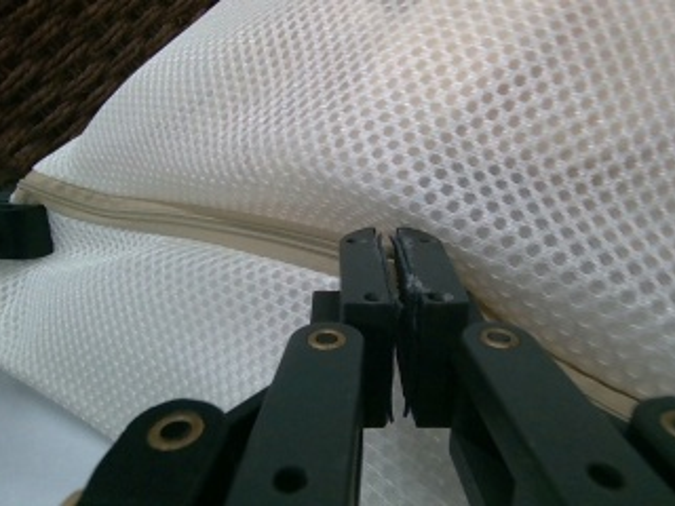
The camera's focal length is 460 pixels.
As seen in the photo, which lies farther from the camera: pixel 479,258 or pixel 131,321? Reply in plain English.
Probably pixel 131,321.

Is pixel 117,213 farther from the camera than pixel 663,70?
yep

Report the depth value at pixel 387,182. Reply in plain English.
108 mm or so.

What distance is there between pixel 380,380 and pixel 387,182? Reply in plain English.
About 48 mm.

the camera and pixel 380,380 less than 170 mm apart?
yep

